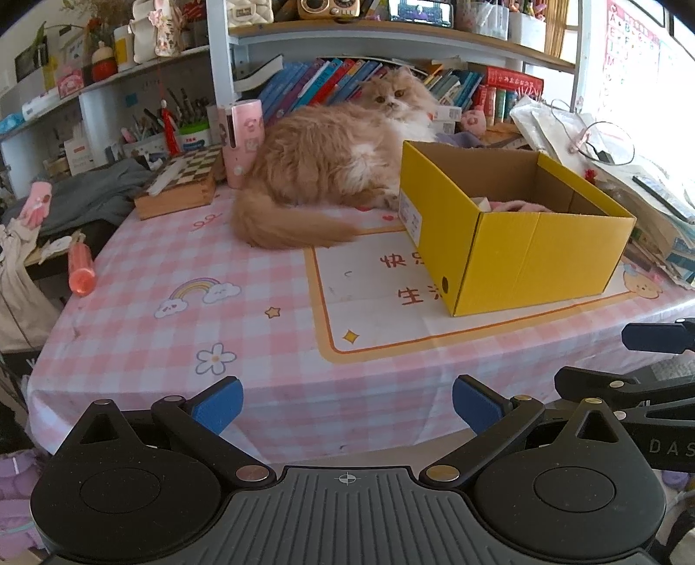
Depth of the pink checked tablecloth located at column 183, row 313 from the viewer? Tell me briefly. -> That's 319 mm.
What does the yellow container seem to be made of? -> Cardboard
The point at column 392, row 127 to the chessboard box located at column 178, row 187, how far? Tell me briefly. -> roughly 390 mm
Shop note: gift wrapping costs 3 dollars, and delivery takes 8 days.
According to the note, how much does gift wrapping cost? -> 3 dollars
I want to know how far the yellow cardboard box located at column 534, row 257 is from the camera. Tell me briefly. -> About 273 mm from the camera.
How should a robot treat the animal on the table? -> Leave it alone and move slowly nearby.
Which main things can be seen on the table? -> A fluffy cat, an open box, a row of books, a chessboard-patterned box and some papers are on the table.
